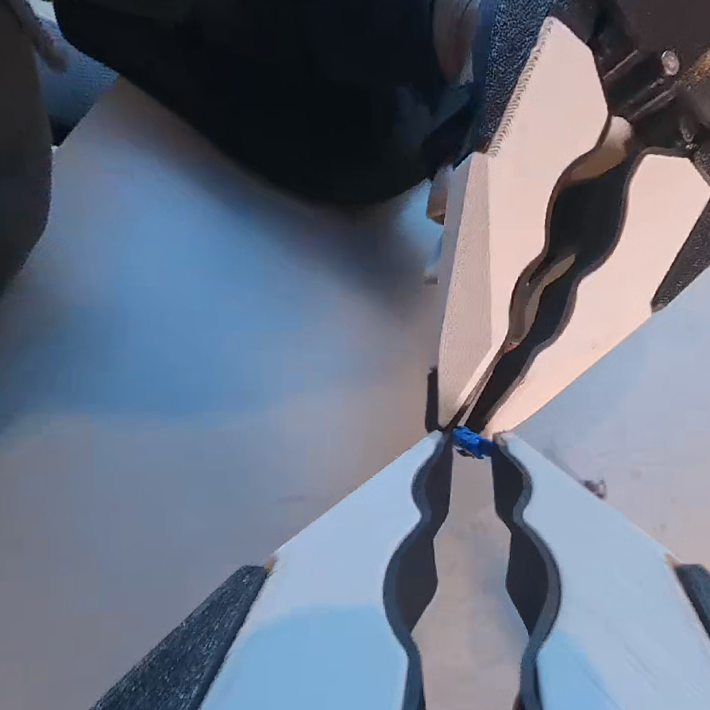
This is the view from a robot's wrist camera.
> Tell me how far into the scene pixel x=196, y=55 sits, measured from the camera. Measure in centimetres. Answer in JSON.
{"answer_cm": 32.3}
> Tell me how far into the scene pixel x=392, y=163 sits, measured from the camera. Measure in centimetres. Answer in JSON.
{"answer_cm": 31.5}
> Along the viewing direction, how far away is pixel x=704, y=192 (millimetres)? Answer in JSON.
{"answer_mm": 178}
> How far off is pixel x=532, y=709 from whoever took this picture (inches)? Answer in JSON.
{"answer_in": 2.5}
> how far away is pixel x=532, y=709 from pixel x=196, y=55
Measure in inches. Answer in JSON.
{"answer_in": 12.4}
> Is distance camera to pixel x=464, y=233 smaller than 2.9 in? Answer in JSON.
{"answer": false}
